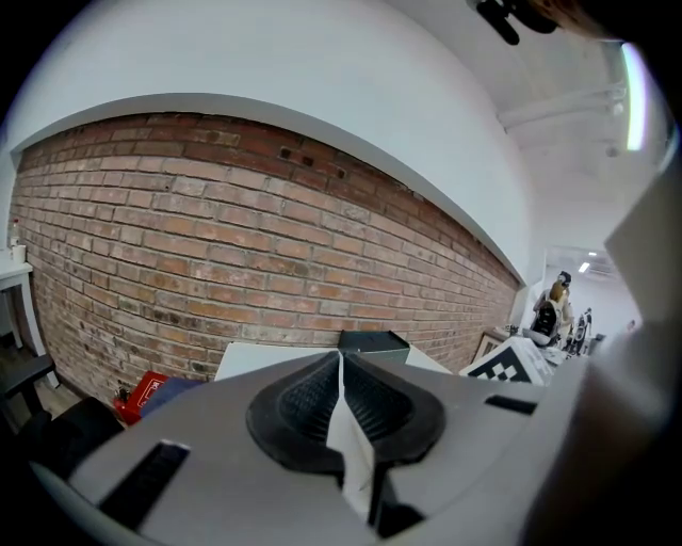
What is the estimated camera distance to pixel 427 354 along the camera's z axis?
2.869 feet

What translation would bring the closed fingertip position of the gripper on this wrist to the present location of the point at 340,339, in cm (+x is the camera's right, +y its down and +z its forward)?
(-1.2, 20.3, 48.1)

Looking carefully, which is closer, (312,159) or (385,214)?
(312,159)

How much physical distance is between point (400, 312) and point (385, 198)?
1.646 ft

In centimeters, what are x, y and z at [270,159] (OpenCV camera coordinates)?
(-22.2, -35.3, 41.5)

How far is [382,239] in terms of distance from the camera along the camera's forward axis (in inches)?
23.96

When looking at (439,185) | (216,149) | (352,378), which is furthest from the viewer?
(439,185)

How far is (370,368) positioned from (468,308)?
1.313 m

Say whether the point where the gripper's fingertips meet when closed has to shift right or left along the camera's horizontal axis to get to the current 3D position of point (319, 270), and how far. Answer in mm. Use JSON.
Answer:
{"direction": "left", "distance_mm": 83}

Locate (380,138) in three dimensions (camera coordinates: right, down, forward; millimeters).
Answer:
(115, -394, 381)

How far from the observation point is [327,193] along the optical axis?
0.502 meters

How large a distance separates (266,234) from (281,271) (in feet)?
0.406

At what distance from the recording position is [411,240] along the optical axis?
669mm

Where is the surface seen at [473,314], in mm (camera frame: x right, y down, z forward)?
(1059, 331, 1058)

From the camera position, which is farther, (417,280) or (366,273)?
(417,280)

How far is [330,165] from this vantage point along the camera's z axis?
48.8 cm

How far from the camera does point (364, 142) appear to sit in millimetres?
380

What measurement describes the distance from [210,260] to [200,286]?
0.284 feet

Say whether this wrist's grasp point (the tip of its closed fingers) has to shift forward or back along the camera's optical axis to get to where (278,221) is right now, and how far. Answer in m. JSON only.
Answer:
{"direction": "forward", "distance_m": 0.350}

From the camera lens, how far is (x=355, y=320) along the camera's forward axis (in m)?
0.619

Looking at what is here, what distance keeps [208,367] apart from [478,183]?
1.404 m

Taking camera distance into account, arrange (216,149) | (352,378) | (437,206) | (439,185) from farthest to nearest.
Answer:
(437,206), (439,185), (216,149), (352,378)

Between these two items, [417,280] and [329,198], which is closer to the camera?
[329,198]

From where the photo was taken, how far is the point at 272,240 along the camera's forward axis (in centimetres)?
46.2

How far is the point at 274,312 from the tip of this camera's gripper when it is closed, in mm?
456

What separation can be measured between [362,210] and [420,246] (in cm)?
33.6

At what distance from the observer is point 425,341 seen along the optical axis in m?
0.836
